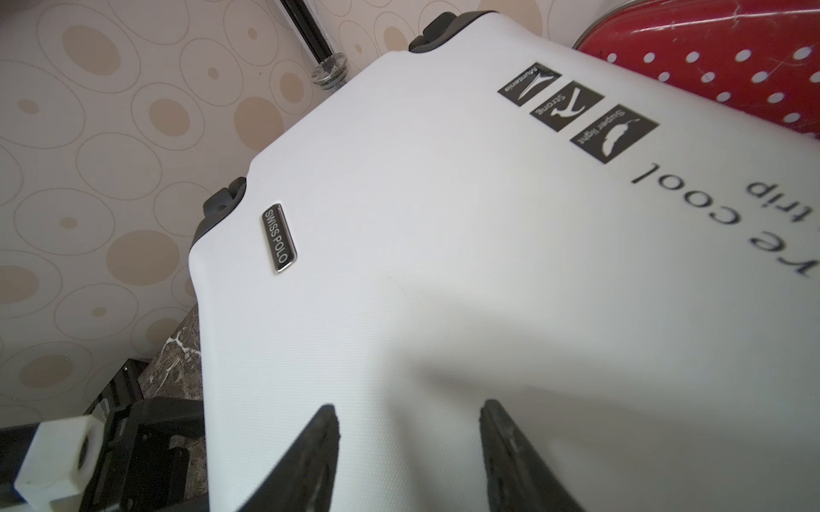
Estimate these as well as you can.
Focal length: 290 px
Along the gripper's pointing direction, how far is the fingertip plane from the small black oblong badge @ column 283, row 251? 10.3 cm
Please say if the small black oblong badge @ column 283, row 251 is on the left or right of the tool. left
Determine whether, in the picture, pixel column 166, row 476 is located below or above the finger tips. below
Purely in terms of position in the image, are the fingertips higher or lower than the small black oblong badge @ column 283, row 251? lower
